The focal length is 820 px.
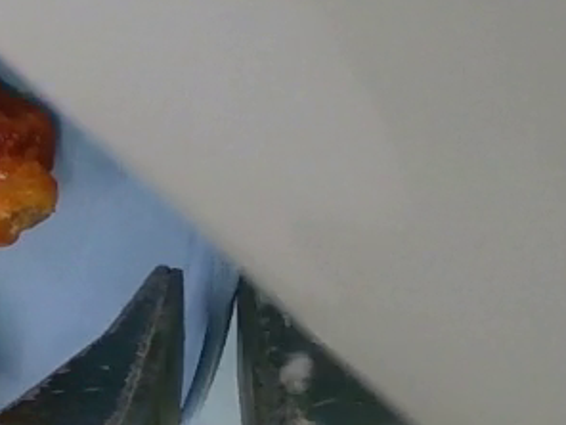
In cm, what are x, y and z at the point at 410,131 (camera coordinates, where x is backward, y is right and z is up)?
(-13.1, 2.0, 1.3)

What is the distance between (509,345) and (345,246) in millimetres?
30

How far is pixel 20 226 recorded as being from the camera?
15.6 cm

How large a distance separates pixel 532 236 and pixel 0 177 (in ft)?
0.313

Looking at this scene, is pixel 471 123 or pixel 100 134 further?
pixel 100 134

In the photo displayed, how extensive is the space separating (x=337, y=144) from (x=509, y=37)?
3.2 cm

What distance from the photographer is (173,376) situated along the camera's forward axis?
10.3 cm

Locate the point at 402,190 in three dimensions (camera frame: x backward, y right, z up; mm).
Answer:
(-133, 19, 4)

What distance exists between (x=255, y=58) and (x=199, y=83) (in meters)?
0.012

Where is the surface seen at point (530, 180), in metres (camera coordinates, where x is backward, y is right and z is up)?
(-0.126, 0.037, 0.005)

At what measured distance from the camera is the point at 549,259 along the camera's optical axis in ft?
0.424

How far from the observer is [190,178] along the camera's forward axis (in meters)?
0.151

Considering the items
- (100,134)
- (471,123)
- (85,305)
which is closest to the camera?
(471,123)

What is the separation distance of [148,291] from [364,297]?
1.46 inches

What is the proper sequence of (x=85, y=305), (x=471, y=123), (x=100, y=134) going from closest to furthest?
(x=471, y=123)
(x=100, y=134)
(x=85, y=305)

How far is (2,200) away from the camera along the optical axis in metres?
0.153

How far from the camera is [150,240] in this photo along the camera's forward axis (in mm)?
163

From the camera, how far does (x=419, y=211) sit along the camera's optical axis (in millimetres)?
133

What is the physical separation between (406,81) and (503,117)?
0.62 inches

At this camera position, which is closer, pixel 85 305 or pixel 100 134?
pixel 100 134

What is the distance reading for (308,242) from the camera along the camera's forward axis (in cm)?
14.3

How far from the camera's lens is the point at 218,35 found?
14.0cm

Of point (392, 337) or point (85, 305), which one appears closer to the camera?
point (392, 337)
